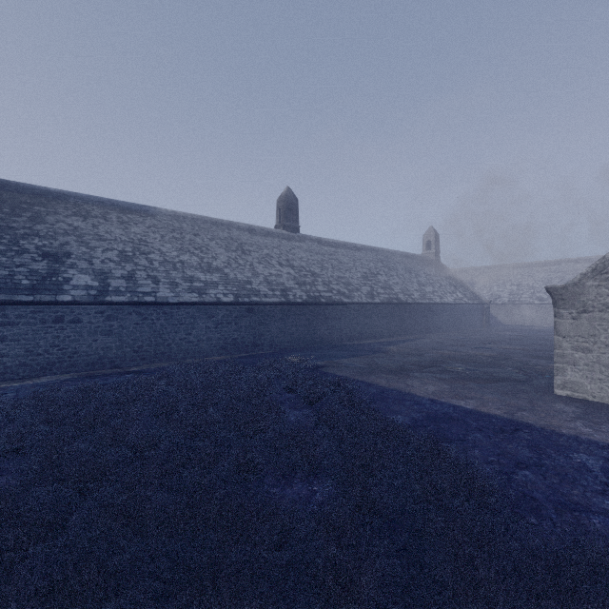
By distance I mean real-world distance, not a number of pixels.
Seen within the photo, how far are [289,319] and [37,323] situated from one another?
1171 cm

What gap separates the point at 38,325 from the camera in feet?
38.1

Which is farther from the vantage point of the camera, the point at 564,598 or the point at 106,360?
the point at 106,360

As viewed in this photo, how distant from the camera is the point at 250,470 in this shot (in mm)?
4691

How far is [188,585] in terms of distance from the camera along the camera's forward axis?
2607mm

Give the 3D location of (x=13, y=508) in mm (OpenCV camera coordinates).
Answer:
(-3189, 2239, 3340)

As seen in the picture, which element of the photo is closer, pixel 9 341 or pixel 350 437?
pixel 350 437

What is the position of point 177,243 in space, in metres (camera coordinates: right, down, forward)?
(-7.53, -3.64, 18.05)

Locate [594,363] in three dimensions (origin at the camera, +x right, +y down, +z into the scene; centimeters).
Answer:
(819, 168, 861)

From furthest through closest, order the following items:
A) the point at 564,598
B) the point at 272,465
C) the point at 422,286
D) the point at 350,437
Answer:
the point at 422,286, the point at 350,437, the point at 272,465, the point at 564,598

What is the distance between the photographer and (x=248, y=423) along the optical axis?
582cm

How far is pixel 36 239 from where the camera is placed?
44.8ft

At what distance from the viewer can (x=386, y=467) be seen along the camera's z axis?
4.53 m

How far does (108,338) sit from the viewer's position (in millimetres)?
13000

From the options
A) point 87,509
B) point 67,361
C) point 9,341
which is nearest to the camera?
point 87,509

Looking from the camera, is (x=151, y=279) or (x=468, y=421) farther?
(x=151, y=279)

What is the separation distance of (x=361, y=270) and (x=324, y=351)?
38.7 ft

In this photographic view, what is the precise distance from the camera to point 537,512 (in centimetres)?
400

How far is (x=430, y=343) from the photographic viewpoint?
21078 mm

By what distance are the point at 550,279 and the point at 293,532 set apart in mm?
50762

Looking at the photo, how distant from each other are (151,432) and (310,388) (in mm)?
4184

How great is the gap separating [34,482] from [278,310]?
14497 mm

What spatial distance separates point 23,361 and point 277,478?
473 inches
